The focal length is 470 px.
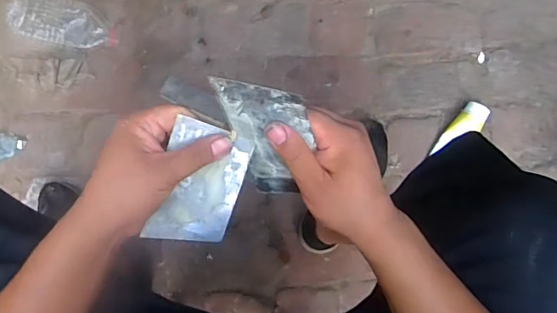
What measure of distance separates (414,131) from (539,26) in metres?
0.380

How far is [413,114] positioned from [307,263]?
38.9 centimetres

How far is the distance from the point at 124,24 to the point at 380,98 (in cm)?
54.6

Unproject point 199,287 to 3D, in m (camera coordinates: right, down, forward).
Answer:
(-0.158, 0.265, 0.940)

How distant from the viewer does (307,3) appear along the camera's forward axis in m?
0.993

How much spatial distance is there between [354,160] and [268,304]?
0.644 metres

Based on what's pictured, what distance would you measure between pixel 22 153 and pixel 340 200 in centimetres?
74.4

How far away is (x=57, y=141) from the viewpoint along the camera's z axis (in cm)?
91.5

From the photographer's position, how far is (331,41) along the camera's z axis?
1.000 m

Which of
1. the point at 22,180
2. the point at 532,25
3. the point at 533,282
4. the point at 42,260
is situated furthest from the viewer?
the point at 532,25

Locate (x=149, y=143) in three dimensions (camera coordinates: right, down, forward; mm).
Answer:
(-113, -11, 411)

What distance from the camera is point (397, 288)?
0.411 m

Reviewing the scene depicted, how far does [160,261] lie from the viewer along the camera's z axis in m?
0.929

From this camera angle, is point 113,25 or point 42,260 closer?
point 42,260

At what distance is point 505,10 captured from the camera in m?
1.083

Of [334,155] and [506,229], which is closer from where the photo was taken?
[334,155]

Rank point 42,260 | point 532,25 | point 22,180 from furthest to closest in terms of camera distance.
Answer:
point 532,25, point 22,180, point 42,260

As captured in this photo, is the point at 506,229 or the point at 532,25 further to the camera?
the point at 532,25

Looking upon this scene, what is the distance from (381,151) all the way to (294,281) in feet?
1.059

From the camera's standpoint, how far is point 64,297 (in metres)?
0.383

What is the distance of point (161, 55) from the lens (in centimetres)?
95.5

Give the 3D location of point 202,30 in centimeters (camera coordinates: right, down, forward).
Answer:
(-15.6, -25.9, 97.1)

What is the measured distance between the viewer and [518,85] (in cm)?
104.8
